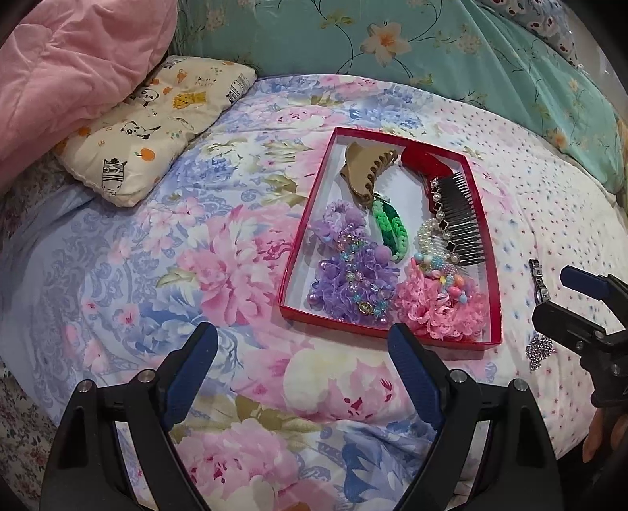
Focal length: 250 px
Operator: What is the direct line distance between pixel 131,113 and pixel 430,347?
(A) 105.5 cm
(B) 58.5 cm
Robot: B
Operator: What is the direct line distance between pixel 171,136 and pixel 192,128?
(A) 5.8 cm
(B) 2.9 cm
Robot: A
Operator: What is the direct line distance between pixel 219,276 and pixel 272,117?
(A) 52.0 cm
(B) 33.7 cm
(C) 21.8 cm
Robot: B
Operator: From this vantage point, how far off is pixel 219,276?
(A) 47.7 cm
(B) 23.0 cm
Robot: B
